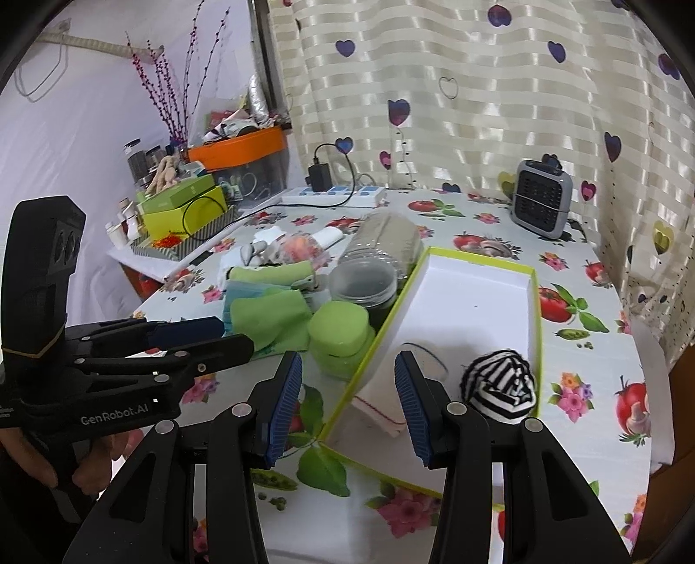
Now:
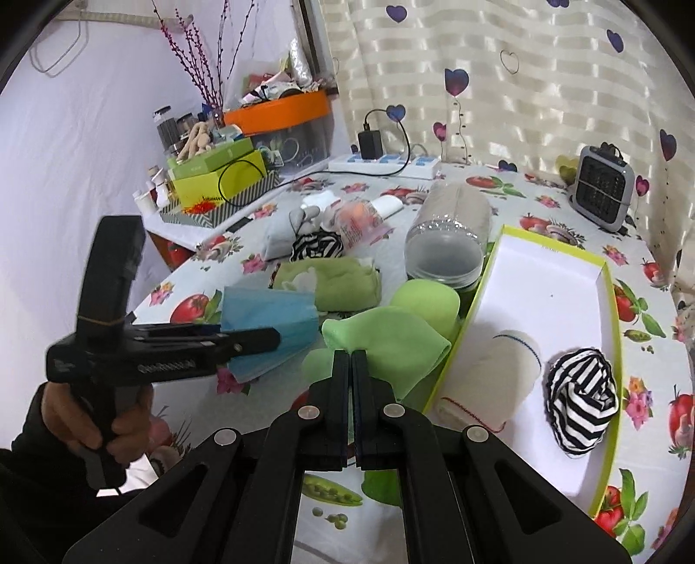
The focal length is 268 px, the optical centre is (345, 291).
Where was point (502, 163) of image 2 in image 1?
[445, 185]
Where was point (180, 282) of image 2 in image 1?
[150, 311]
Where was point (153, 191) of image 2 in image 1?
[124, 223]
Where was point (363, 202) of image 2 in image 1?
[304, 235]
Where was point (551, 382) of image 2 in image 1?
[464, 383]
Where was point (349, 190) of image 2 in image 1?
[298, 222]
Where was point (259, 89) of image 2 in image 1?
[219, 127]
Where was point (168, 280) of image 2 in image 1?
[140, 309]
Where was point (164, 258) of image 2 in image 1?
[135, 288]
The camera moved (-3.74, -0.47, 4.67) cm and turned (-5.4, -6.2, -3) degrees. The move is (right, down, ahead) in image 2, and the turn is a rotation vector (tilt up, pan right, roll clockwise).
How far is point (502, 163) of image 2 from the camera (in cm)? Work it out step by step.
Same point in image 1: (445, 185)
Lens distortion: too large to triangulate
Depth by eye ≈ 48.1 cm
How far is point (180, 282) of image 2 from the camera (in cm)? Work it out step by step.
Same point in image 1: (150, 311)
Lens distortion: too large to triangulate
Depth by eye ≈ 37.1 cm
